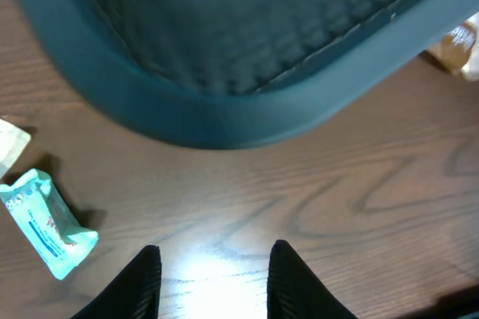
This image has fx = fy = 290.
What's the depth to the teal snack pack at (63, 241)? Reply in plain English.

The estimated depth of the teal snack pack at (63, 241) from the camera is 31.1 centimeters.

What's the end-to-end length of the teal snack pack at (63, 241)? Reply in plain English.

At its longest, the teal snack pack at (63, 241) measures roughly 11.8 centimeters.

